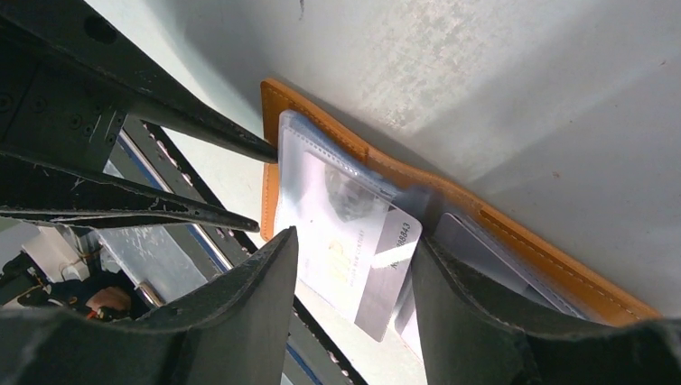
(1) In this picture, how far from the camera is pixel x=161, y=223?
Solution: 0.176 m
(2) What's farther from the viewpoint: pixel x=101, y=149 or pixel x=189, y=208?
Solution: pixel x=101, y=149
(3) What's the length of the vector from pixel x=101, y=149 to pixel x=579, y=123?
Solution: 0.186 m
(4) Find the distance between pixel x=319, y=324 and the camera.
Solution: 0.271 m
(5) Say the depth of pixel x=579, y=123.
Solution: 0.092 m
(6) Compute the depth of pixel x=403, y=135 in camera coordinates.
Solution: 0.131 m
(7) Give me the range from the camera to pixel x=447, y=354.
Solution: 0.089 m
